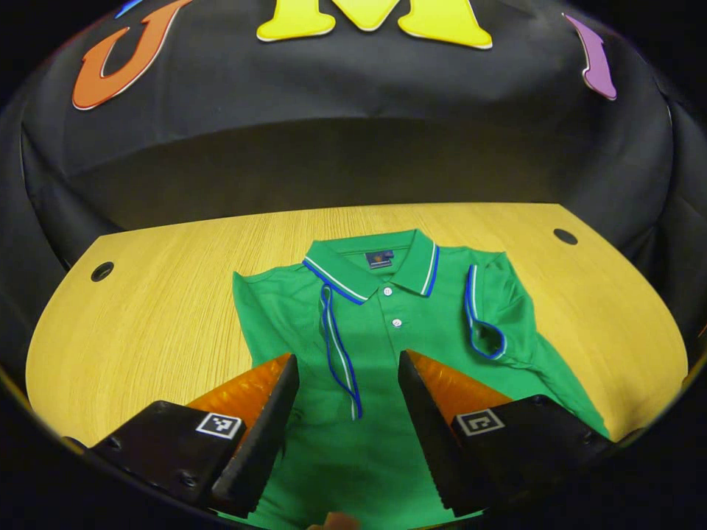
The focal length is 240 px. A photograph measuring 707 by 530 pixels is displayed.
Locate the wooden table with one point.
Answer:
(166, 309)

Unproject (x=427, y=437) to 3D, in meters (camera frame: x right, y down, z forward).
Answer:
(0.035, 0.087, 0.075)

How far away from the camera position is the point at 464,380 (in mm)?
97

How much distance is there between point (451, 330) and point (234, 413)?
232 mm

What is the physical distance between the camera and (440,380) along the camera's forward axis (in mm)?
101

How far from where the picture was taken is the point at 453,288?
0.279 m

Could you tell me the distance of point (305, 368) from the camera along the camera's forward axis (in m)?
0.208

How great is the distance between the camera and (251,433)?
59 millimetres

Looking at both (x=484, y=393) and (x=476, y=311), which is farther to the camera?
(x=476, y=311)

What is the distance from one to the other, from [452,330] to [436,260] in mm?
107

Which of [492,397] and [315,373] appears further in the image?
[315,373]

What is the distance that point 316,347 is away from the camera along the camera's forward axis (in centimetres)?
22.5

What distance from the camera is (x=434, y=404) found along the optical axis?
0.080m

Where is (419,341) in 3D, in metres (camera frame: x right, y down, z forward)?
(0.071, 0.092, 0.231)

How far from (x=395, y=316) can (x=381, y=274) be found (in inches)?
2.64

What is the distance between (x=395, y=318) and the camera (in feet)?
0.824

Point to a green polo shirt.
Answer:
(379, 331)

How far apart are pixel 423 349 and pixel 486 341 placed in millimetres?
73

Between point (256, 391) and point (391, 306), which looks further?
point (391, 306)
